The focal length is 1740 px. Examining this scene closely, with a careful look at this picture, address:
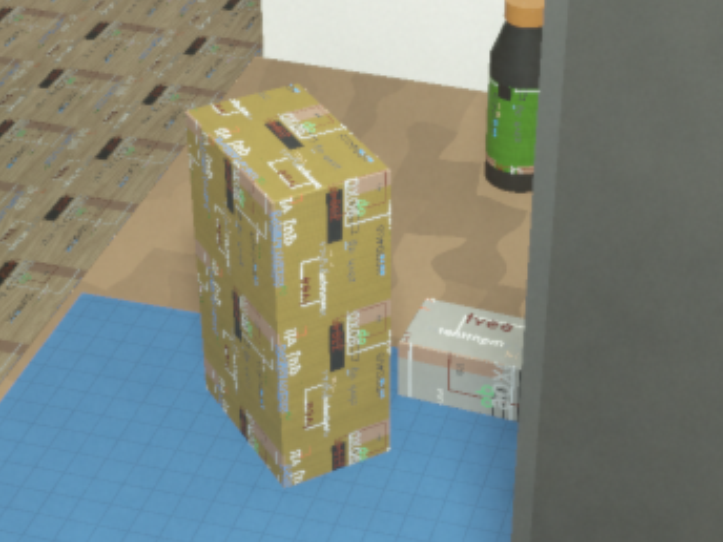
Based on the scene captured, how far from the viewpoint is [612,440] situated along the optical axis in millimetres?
580

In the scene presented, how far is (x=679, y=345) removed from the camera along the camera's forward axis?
540 mm

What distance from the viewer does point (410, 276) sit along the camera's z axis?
42.61 inches

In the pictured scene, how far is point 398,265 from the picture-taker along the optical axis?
3.582 feet

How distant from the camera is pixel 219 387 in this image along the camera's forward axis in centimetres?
96.7
